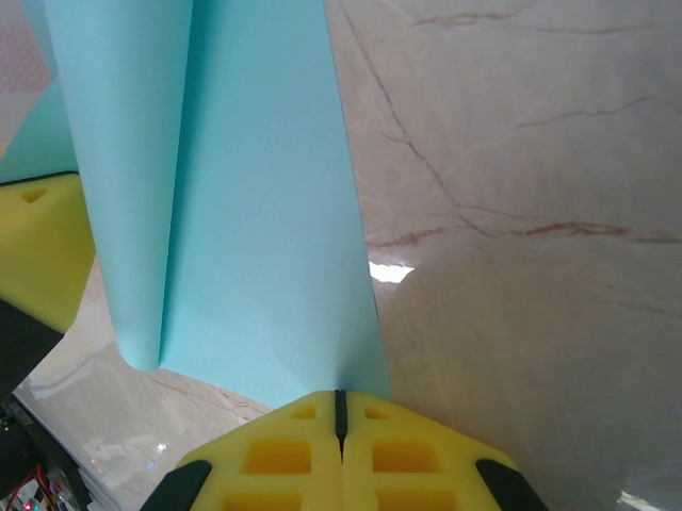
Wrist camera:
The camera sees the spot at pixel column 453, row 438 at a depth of 0.07 metres.
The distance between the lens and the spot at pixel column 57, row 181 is 0.11 metres.
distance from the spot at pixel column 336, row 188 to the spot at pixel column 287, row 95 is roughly 0.02 metres
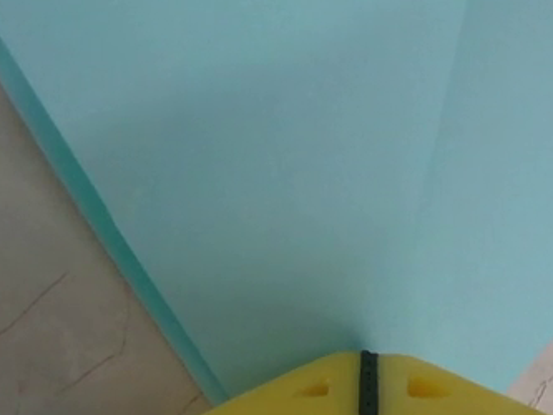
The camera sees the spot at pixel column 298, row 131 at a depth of 0.09 metres.
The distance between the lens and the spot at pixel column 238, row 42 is 0.09 metres.
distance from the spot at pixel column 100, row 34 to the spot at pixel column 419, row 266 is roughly 0.06 metres
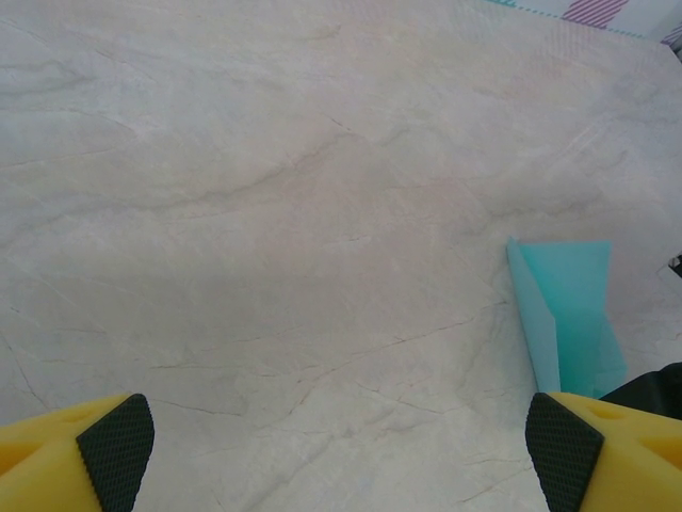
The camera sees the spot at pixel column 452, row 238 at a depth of 0.34 metres.
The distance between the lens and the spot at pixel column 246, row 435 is 0.23 metres.
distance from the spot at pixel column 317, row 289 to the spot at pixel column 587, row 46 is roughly 0.56 metres
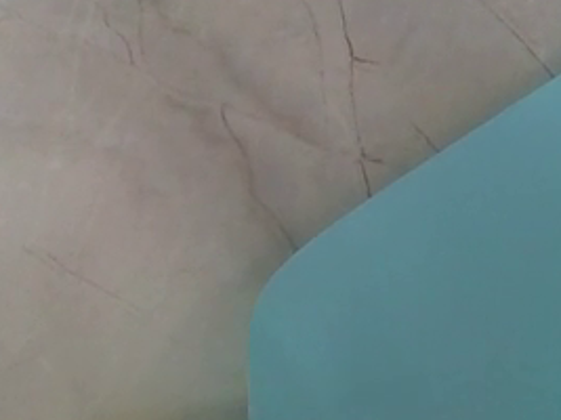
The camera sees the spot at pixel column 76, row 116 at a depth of 0.11 metres.
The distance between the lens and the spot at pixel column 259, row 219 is 0.11 metres.
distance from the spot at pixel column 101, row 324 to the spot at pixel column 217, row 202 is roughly 0.02 metres
